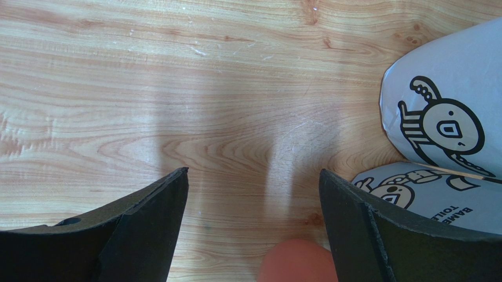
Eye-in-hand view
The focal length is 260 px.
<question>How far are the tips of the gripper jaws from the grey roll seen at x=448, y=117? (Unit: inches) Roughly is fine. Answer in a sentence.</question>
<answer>From the end effector fingertips to the grey roll seen at x=448, y=117 it is 5 inches.</answer>
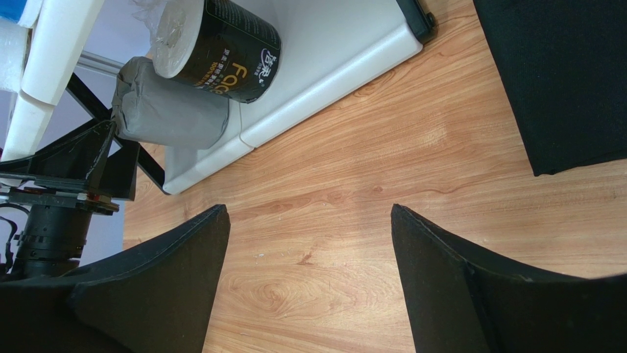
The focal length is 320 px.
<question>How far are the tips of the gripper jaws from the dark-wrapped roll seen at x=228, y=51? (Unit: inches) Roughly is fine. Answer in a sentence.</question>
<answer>From the end effector fingertips to the dark-wrapped roll seen at x=228, y=51 it is 9 inches.</answer>
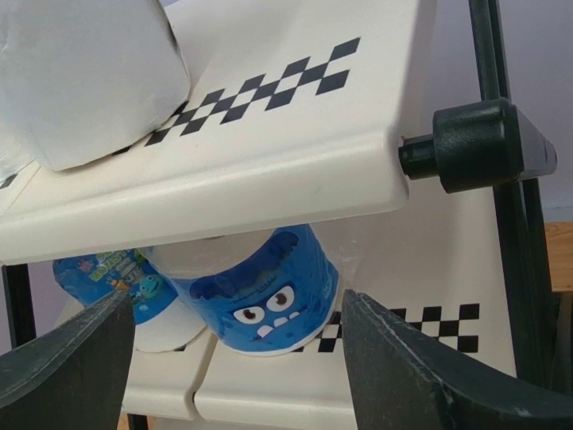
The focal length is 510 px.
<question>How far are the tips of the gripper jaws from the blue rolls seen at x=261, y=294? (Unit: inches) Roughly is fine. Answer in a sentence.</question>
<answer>From the end effector fingertips to the blue rolls seen at x=261, y=294 it is 8 inches.</answer>
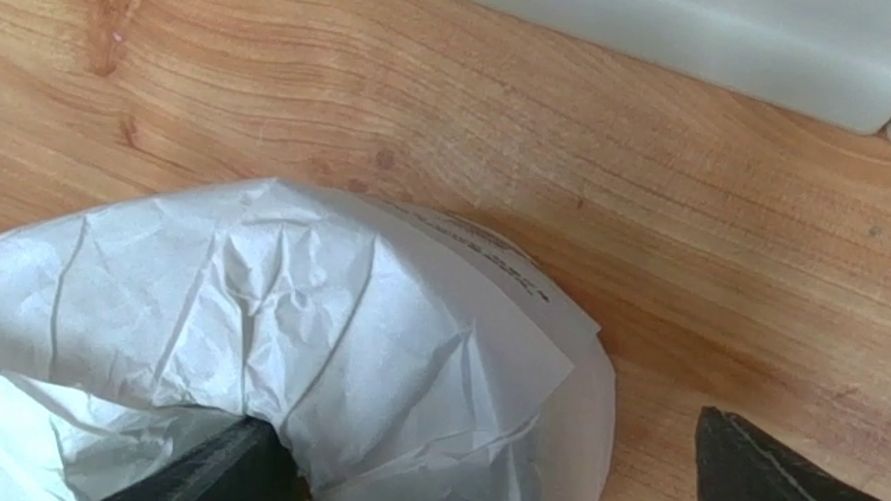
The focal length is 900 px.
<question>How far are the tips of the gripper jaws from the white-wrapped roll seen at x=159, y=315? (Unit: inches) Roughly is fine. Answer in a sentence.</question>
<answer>From the end effector fingertips to the white-wrapped roll seen at x=159, y=315 it is 2 inches.</answer>
